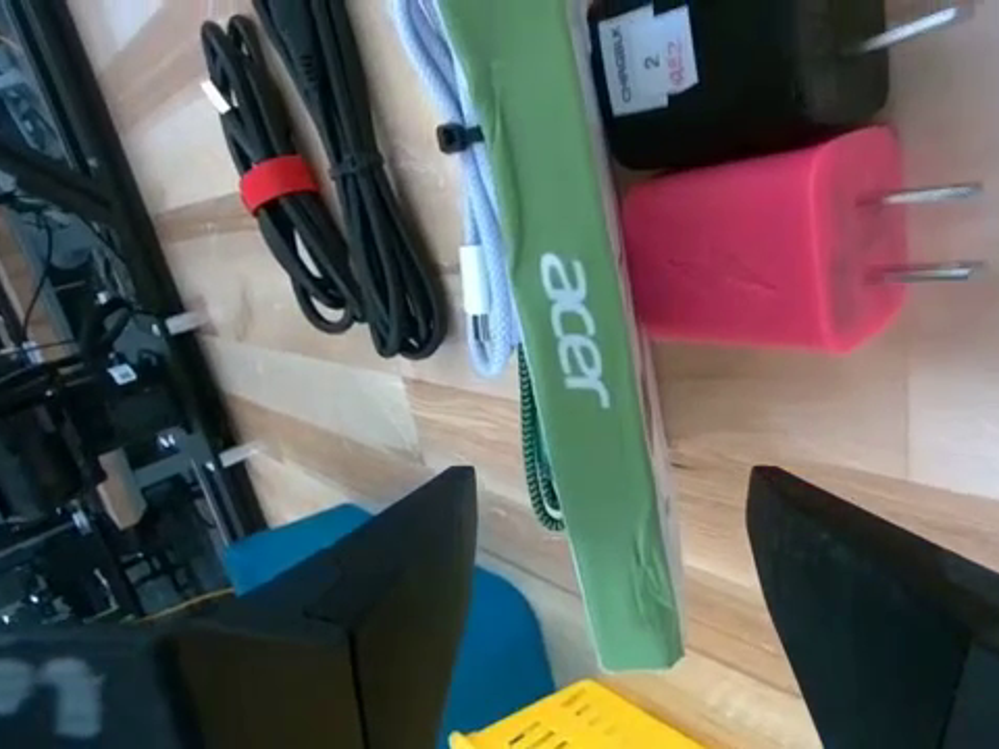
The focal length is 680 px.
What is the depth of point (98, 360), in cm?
48.4
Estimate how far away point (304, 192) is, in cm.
26.2
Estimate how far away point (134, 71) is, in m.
0.392
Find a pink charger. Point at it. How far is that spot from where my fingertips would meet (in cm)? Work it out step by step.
Where the fingertips would meet: at (618, 498), depth ≈ 11.0 cm
Pink charger: at (766, 238), depth ≈ 10.6 cm
Forward = object depth - fingertip depth = 10.6 - 11.0 = -0.4 cm
Right of the fingertips ≈ 2.3 cm
Down from the fingertips ≈ -4.2 cm
Total distance = √(forward² + right² + down²) = √((-0.4)² + 2.3² + (-4.2)²) = 4.8 cm
